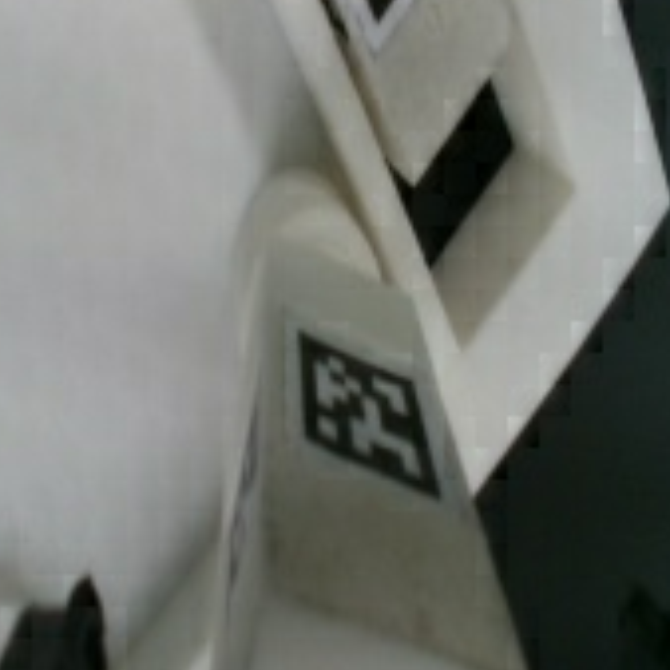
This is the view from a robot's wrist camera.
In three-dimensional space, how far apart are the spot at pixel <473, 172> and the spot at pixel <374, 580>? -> It comes to 0.112 m.
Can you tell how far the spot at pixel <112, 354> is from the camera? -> Approximately 0.154 m.
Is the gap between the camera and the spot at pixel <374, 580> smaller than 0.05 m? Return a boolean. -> false
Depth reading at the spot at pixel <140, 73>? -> Roughly 0.144 m from the viewpoint.
